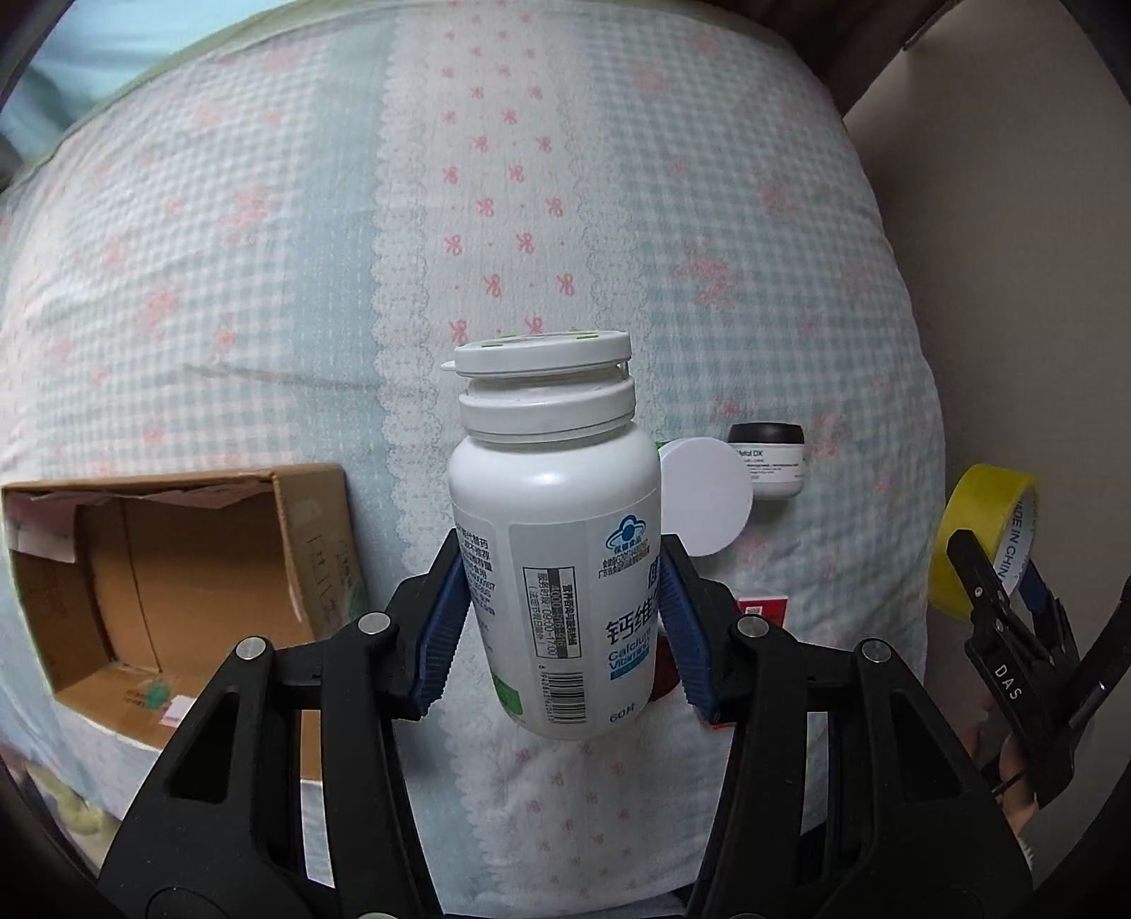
**how far away is the cardboard box near (218, 572) from the white bottle near (551, 473)**
30.6 cm

**For a 3 cm opening, is the white bottle near (551, 473) narrow enough? (yes/no)**
no

**I'd like the distance from the camera to the cardboard box near (218, 572).**
23.2 cm

